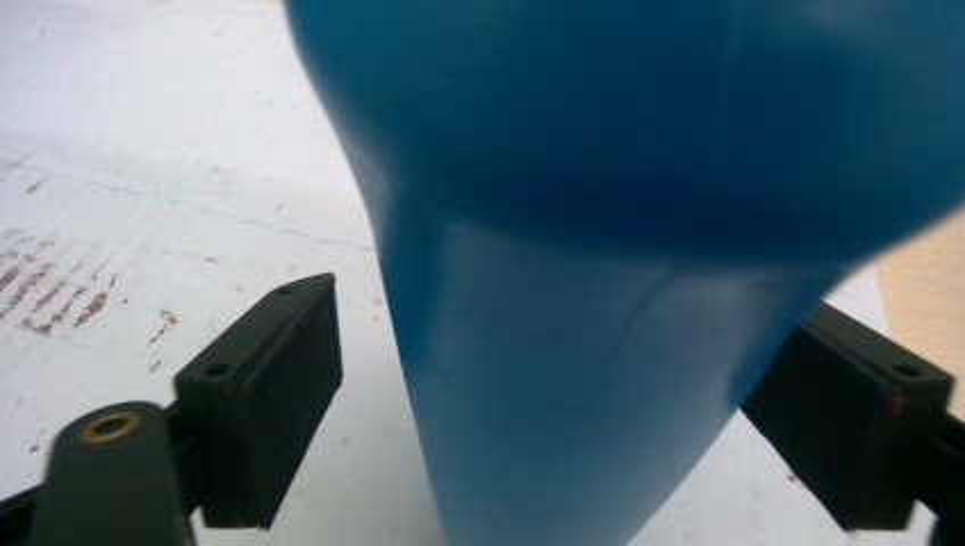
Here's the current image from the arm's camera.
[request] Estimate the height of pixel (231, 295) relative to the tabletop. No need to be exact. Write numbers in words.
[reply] Zero millimetres
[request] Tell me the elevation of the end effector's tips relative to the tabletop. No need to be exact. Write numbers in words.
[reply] Seventy-eight millimetres
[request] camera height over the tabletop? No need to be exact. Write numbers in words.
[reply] One hundred seventy millimetres
